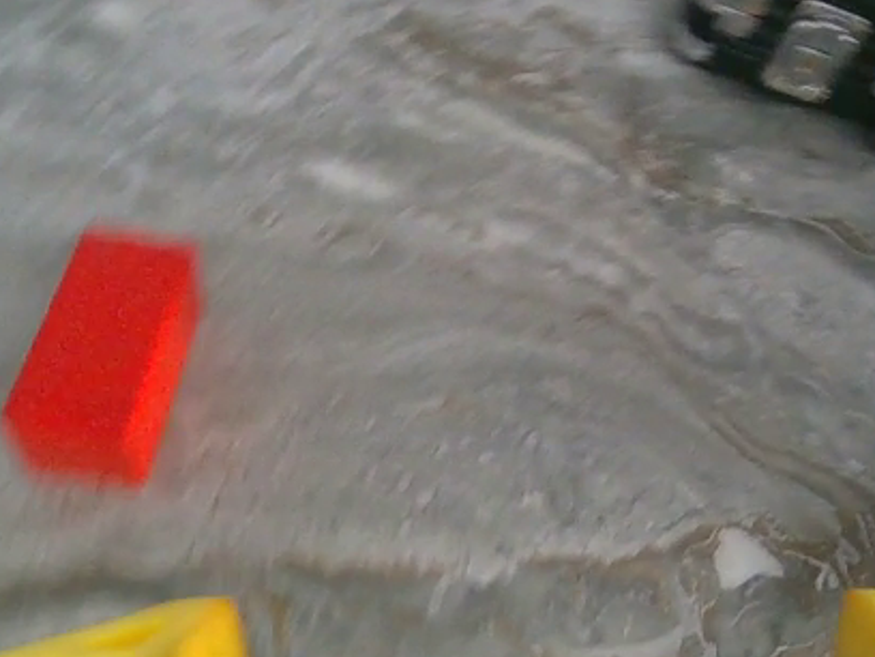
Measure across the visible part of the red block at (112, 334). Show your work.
True size ≈ 6.4 cm
Opposite edges: (65, 475), (145, 237)
Apparent size = sqrt((145 - 65)^2 + (475 - 237)^2) = 251 px
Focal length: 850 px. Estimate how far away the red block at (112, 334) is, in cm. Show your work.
Distance from the camera = focal length * true size / apparent size = 850 * 6.4 / 251 = 21.7 cm
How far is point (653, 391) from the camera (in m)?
0.275
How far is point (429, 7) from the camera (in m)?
0.353
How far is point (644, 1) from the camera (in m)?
0.393
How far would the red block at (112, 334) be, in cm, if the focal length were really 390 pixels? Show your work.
Distance from the camera = focal length * true size / apparent size = 390 * 6.4 / 251 = 9.9 cm
